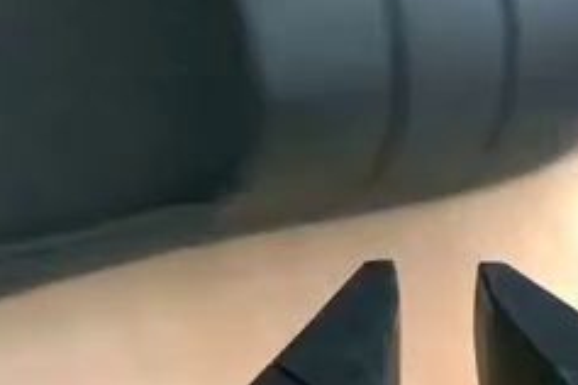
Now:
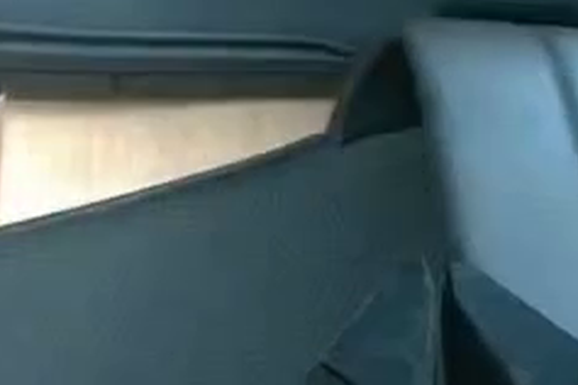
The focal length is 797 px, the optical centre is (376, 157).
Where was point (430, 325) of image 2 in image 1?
on the gripper
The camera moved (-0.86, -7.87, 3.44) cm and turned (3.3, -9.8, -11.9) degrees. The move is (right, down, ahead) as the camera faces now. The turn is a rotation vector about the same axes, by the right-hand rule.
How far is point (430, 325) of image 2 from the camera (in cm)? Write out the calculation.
In image 1: it moves with the camera, so can't triangulate
Depth by eye: about 8.5 cm
